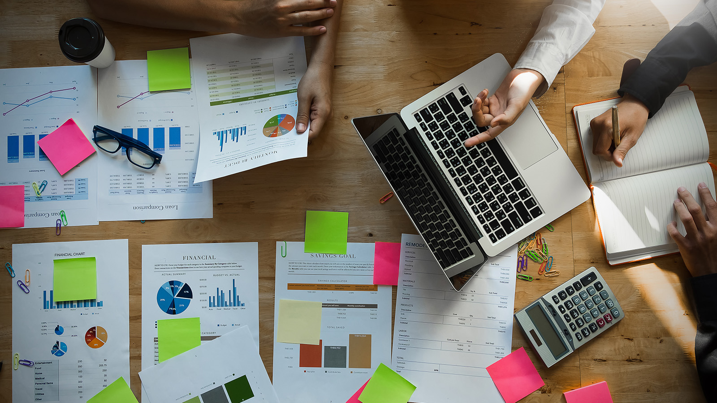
- depth of the pink sticky note at pixel 66,146
- 88.3cm
- Report the point-to-point distance between the lined notebook page at pixel 654,141 and the spot at 475,135.
- 32.4cm
- Depth reading at the black eyeglasses?
- 87.2cm
- Tell me how far into the scene the silver laptop sits, measured from the camera.
- 84.3cm
- Less than 110cm between the lens and the black calculator? Return a boolean.
- true
- Can you tell how far the laptop keyboard at pixel 477,167 is from the camera?
- 84.4cm
